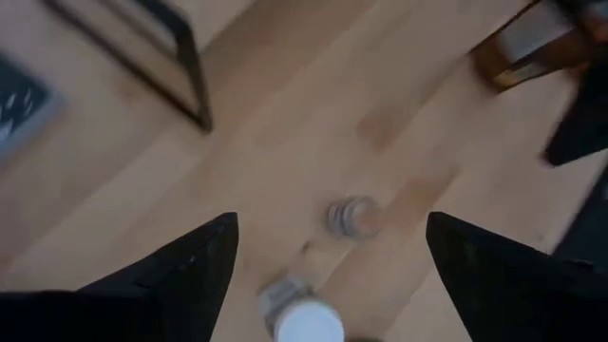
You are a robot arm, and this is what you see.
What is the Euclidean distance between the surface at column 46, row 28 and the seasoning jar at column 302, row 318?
0.342 m
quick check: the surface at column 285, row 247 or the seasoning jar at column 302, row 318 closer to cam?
the seasoning jar at column 302, row 318
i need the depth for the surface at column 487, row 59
0.376 m
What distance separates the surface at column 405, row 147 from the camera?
0.358 m
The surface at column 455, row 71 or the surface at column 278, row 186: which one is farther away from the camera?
the surface at column 455, row 71
